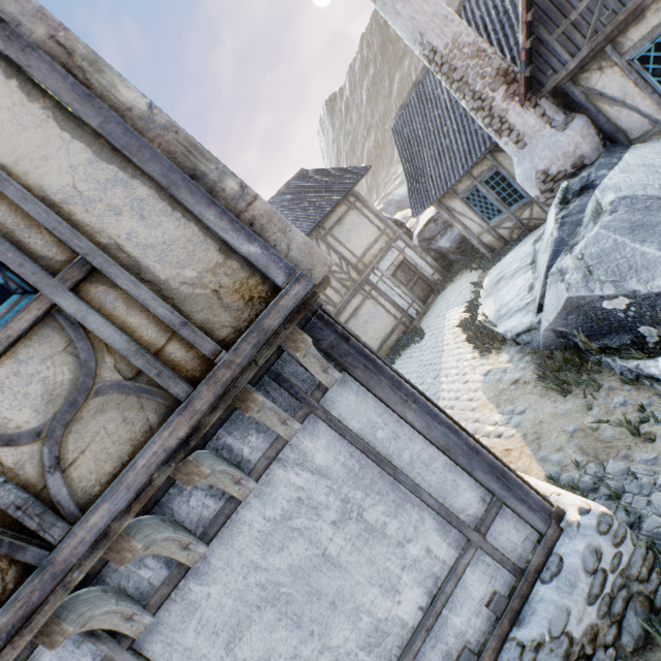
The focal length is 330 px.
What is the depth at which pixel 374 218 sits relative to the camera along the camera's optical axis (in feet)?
47.9

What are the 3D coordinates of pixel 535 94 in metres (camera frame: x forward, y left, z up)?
(6.91, -4.28, 4.93)

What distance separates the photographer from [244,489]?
2365 mm

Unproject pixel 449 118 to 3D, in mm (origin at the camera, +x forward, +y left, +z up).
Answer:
(9930, -3584, 6377)

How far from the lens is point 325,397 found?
2627 millimetres

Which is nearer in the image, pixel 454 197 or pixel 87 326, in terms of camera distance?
pixel 87 326

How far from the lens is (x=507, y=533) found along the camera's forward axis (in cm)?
283

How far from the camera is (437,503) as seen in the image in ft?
8.82

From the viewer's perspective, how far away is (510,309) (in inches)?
294

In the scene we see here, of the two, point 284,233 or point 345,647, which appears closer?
point 284,233

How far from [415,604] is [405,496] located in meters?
0.82

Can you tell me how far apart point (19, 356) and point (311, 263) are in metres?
1.67

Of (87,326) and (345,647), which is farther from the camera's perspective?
(345,647)

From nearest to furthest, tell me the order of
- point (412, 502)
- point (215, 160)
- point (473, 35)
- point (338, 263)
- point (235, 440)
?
point (215, 160), point (235, 440), point (412, 502), point (473, 35), point (338, 263)

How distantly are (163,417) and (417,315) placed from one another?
1335 centimetres

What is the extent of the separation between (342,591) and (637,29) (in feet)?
30.2

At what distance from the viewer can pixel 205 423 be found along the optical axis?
1977 millimetres

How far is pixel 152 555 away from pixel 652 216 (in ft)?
21.9

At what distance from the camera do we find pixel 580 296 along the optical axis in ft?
15.9

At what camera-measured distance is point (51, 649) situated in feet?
5.77

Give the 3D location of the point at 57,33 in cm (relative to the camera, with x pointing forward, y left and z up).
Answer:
(202, 167, 181)

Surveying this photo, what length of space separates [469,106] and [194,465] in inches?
356

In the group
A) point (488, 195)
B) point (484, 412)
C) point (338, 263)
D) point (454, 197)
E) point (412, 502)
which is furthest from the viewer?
point (338, 263)
